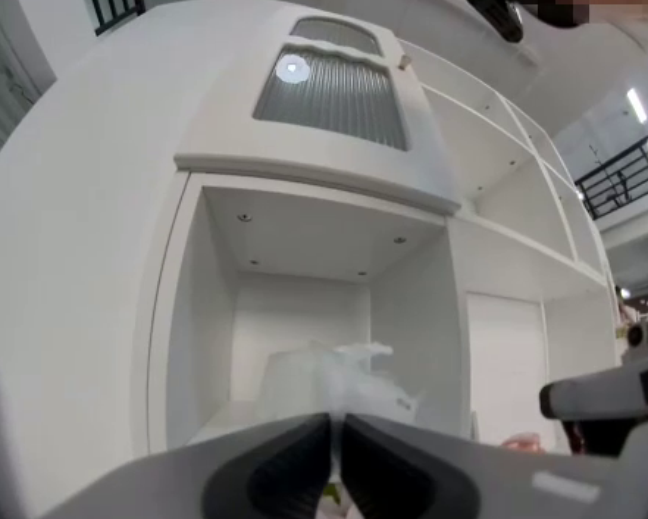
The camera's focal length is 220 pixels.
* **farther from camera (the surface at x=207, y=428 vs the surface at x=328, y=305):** The surface at x=328, y=305.
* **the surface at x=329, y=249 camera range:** 310 millimetres.
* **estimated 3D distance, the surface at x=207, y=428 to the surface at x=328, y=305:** 293 millimetres.
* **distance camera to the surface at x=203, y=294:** 214 millimetres.
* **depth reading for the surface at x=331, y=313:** 416 millimetres.
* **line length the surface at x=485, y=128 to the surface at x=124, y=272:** 828 millimetres.
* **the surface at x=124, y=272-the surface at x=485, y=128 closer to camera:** The surface at x=124, y=272.
